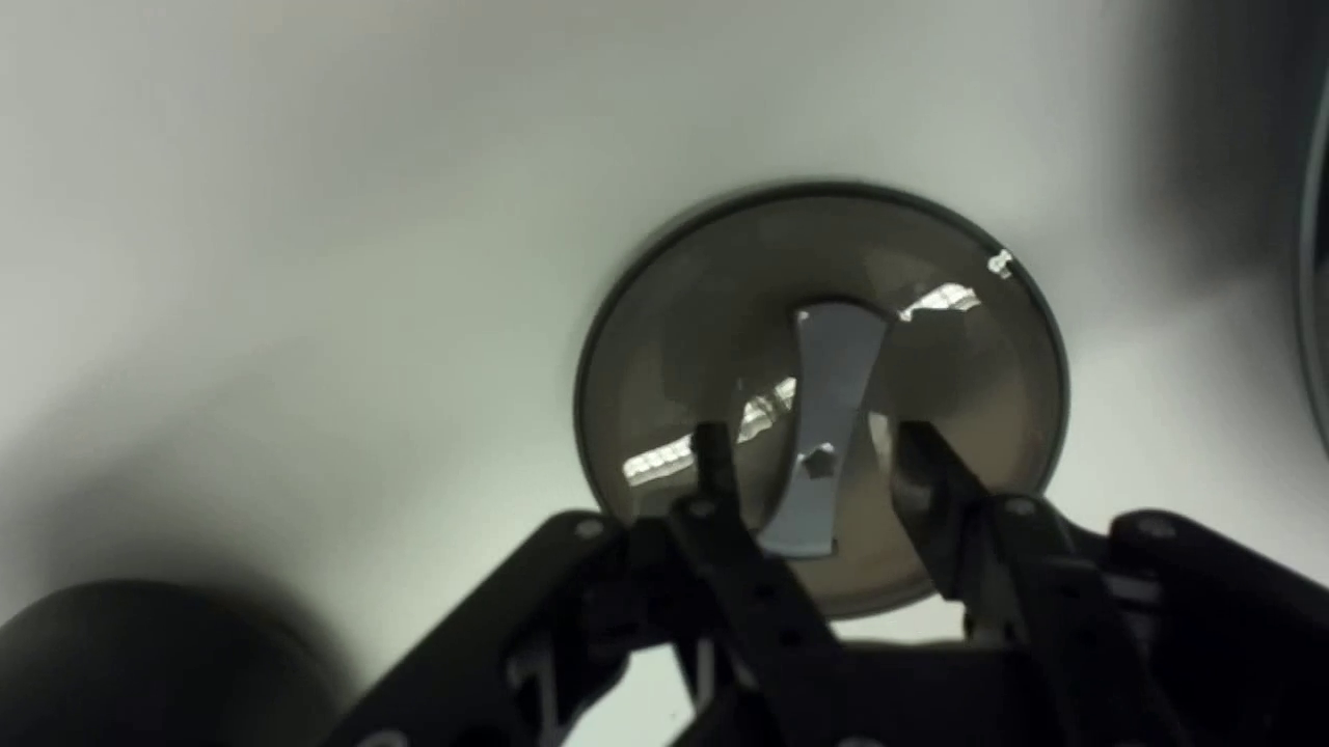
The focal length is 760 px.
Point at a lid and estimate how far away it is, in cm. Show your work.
Position in the image: (828, 314)
Edges: (617, 287), (1043, 484)
Span in the image = √((1043 - 617)² + (484 - 287)²) = 469 px
Actual span ≈ 11.0 cm
Depth = focal length · actual span / span in the image = 760 · 11.0 / 469 = 17.8 cm
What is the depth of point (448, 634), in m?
0.096
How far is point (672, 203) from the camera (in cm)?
16.5
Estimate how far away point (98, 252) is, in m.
0.180
